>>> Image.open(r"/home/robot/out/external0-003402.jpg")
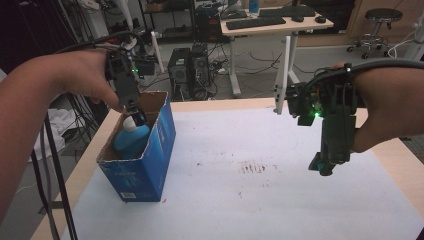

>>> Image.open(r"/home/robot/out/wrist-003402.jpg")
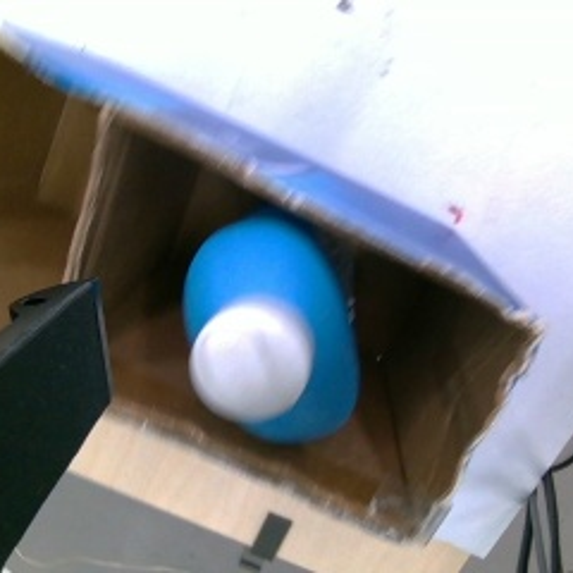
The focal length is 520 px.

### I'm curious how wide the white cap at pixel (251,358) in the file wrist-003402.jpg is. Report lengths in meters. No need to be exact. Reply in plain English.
Something like 0.03 metres.

